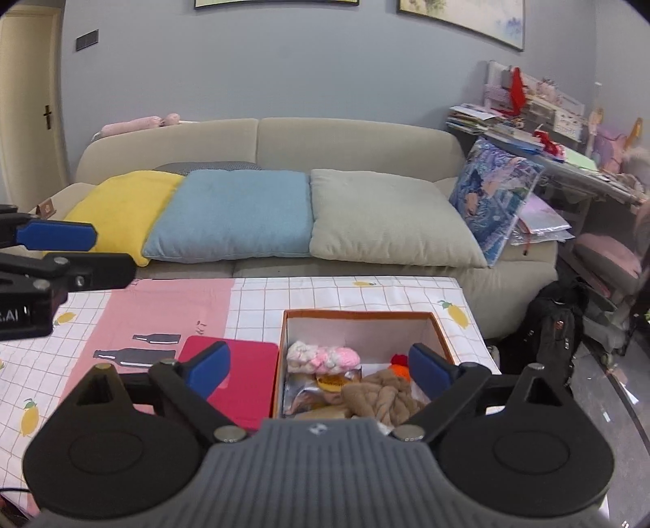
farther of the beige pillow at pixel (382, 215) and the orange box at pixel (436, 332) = beige pillow
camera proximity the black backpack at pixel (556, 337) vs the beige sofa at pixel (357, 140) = black backpack
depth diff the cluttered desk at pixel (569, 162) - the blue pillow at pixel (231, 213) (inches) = 7.3
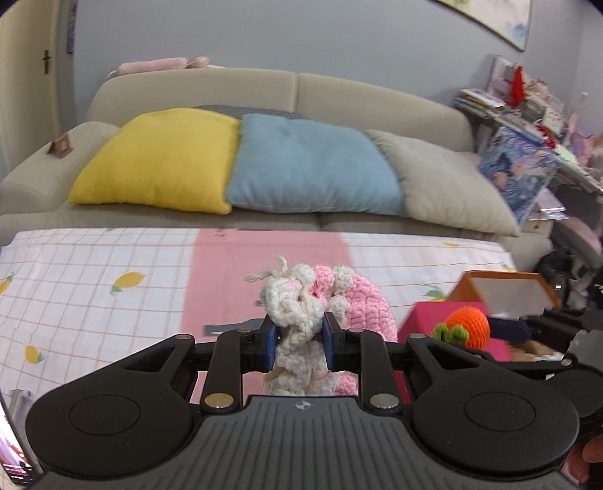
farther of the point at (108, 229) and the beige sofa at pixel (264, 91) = beige sofa at pixel (264, 91)
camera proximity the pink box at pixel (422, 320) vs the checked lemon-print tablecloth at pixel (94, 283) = pink box
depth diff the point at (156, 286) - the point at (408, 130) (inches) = -30.3
